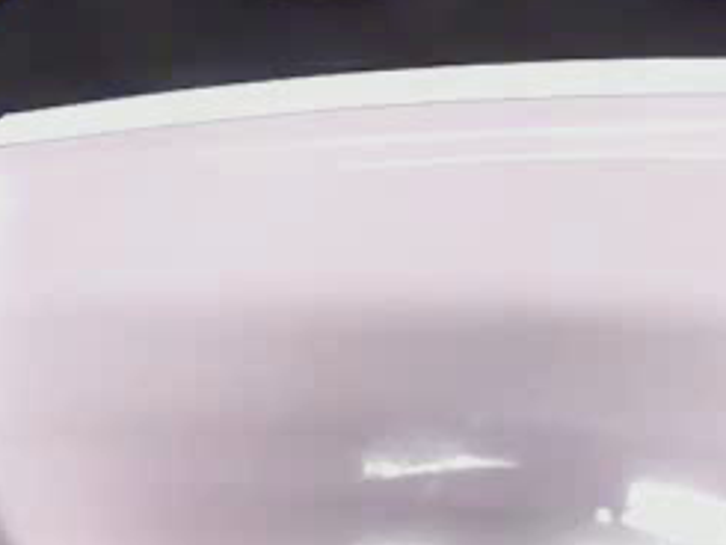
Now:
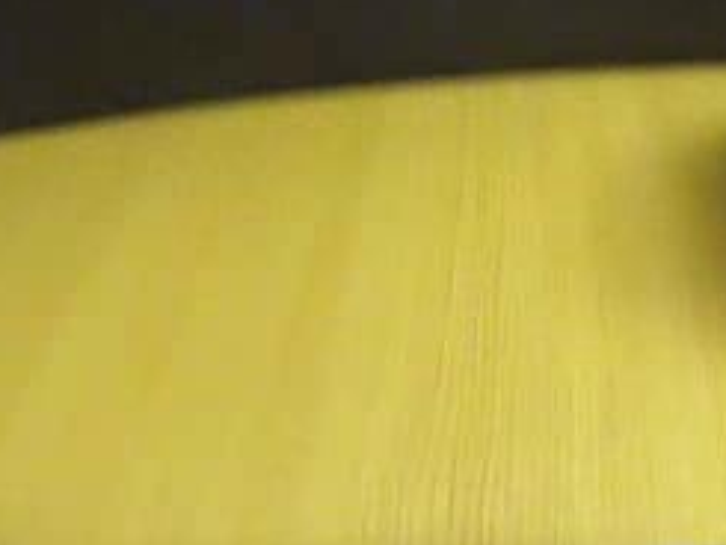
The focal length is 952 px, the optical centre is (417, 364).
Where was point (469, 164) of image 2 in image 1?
hidden
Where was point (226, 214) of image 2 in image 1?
hidden
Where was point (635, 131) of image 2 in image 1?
hidden
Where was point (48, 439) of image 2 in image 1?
out of view
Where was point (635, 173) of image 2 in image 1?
hidden
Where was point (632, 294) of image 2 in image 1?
out of view
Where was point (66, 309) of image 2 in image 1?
hidden
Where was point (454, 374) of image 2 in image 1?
out of view
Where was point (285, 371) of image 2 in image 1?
out of view
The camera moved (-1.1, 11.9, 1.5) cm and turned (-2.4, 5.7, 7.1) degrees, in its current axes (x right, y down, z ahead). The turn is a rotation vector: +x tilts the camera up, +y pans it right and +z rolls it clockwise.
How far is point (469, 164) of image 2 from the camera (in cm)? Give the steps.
Same point in image 1: hidden, so can't triangulate
Depth by eye ≈ 53.8 cm
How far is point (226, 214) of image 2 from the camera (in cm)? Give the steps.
Same point in image 1: hidden, so can't triangulate
Depth by eye ≈ 52.9 cm
